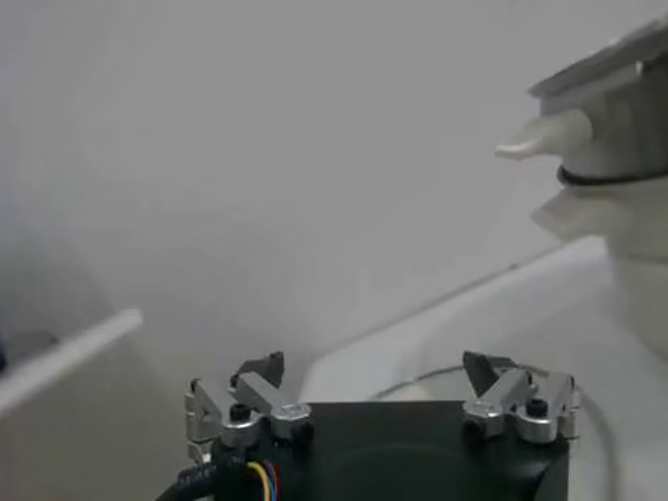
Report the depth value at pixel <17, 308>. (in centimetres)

73.7 cm

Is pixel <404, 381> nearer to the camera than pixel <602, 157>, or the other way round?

Pixel <602, 157>

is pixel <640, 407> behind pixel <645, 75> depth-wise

Yes

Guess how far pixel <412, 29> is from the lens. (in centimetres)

57.4 cm

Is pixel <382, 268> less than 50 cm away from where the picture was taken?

No

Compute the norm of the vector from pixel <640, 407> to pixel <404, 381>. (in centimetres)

23.4 cm

